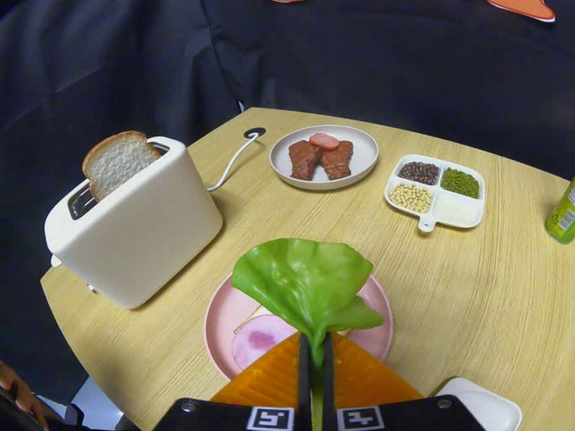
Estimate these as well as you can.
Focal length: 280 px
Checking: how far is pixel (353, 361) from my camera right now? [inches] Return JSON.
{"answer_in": 4.0}
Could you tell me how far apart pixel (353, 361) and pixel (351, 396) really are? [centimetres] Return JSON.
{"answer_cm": 2.8}
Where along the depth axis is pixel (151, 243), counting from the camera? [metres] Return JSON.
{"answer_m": 0.310}
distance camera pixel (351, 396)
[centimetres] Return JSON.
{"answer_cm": 7.5}
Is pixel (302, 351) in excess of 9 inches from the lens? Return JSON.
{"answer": false}
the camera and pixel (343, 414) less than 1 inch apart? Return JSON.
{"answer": false}
